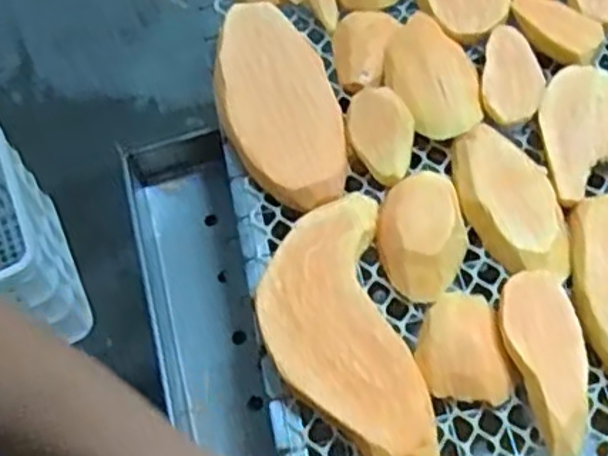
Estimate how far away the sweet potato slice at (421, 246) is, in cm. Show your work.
Endpoints: (421, 171), (421, 305)
Physical size ≈ 9.2 cm
Apparent size = 305 - 171 = 134 px
Focal length ≈ 800 px
Depth = focal length × physical size / apparent size = 800 × 9.2 / 134 = 54.9 cm
